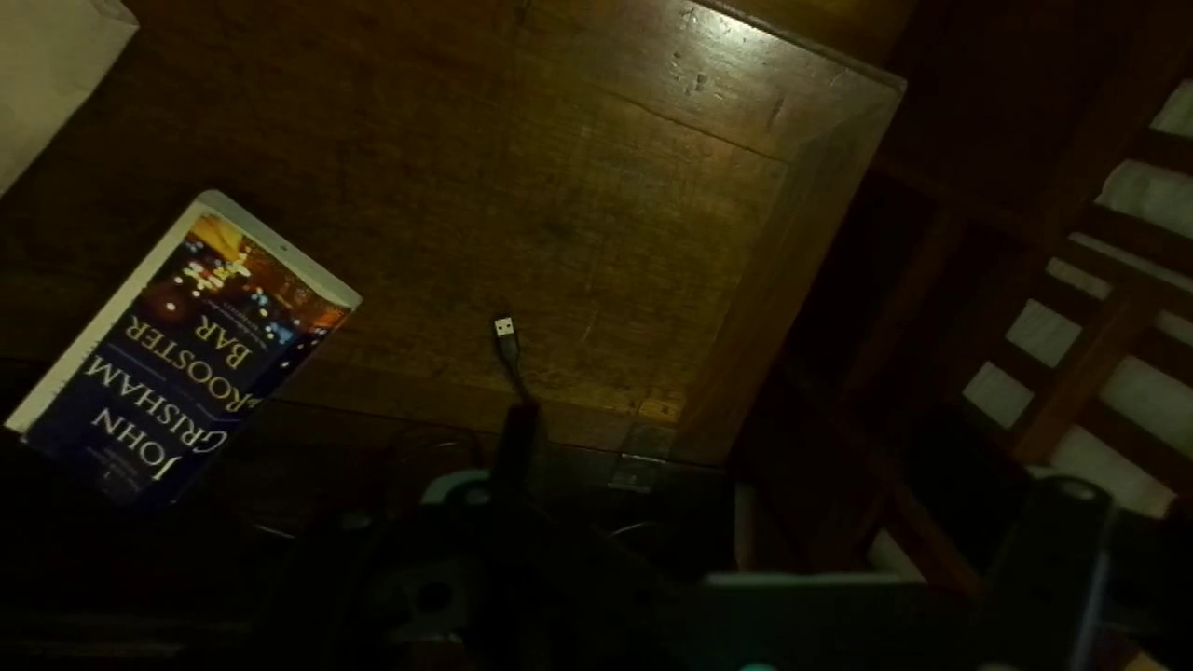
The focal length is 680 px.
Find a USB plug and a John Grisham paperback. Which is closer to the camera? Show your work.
USB plug: at (505, 329), depth ≈ 48.8 cm
John Grisham paperback: at (185, 363), depth ≈ 41.2 cm
Comparison: 41.2 < 48.8
Closer: John Grisham paperback
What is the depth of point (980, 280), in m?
0.90
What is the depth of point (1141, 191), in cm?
72.5
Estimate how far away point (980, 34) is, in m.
0.99
